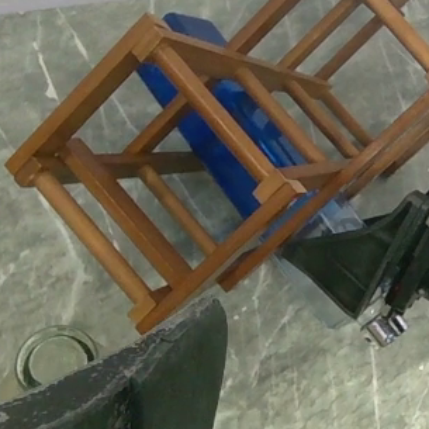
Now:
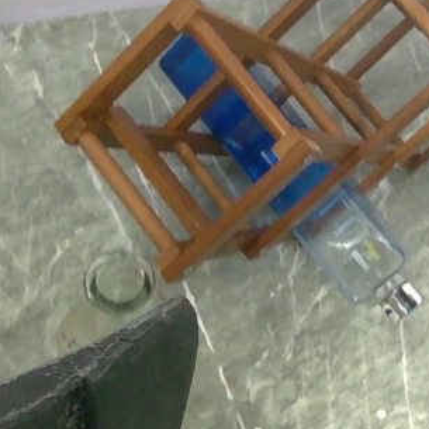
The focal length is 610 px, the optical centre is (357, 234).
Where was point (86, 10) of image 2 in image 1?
[29, 6]
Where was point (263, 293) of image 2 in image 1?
[226, 316]
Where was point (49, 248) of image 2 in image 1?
out of view
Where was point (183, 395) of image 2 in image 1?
on the gripper
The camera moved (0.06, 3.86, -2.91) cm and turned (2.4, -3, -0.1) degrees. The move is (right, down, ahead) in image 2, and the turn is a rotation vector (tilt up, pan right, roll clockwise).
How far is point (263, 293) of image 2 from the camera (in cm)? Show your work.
Same point in image 1: (226, 316)
Lens distortion: small
Corrected for the turn = (226, 316) rotated by (-2.4, 3, 0.1) degrees = (258, 341)
Parallax in y = 341 - 293 = 48 px
Pixels from centre = 341 - 234 = 107 px
Depth = (focal length * move down - pixels from centre * move ahead) / parallax = (610 * 3.86 - 107 * (-2.91)) / 48 = (2354.6 - (-311.37)) / 48 = 2665.97 / 48 = 55.5 cm
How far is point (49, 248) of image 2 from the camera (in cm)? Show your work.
Same point in image 1: out of view, so can't triangulate
Estimated depth: about 51.0 cm
